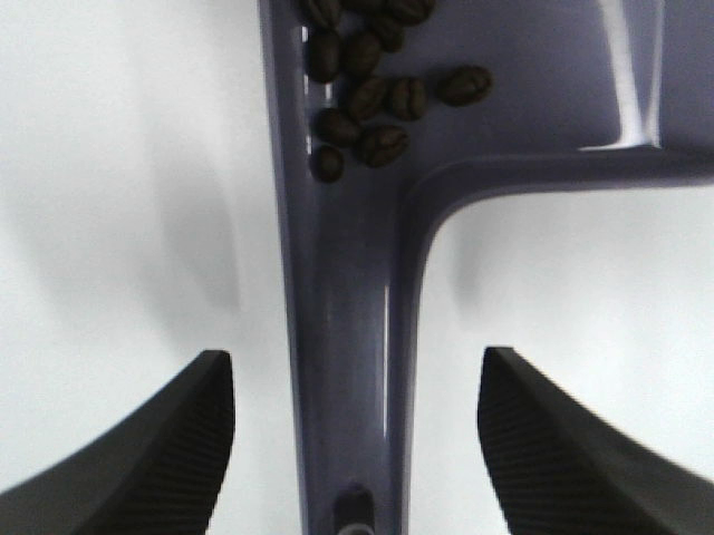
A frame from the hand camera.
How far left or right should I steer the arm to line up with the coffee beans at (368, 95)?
Right 0.004m.
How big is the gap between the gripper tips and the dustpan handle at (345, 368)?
0.063m.
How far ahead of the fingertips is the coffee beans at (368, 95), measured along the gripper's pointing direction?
0.046m.
